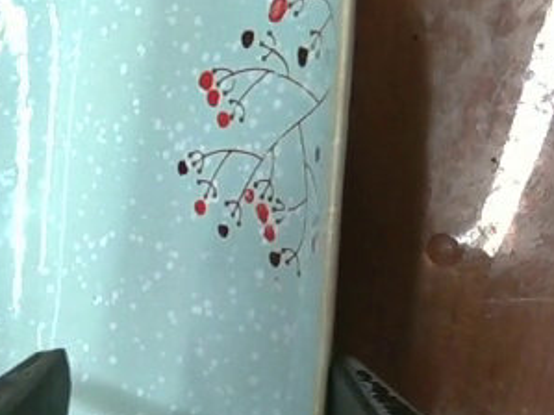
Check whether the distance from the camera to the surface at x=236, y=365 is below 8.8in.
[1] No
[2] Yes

2

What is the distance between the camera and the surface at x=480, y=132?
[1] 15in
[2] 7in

2

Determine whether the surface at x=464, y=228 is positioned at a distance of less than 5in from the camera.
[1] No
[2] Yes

1

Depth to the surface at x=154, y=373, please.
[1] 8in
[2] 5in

1

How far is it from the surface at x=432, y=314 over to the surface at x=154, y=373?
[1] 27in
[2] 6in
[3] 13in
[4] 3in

4

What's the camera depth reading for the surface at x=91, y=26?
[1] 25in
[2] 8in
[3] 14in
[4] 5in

2

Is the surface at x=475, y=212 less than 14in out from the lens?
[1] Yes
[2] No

1

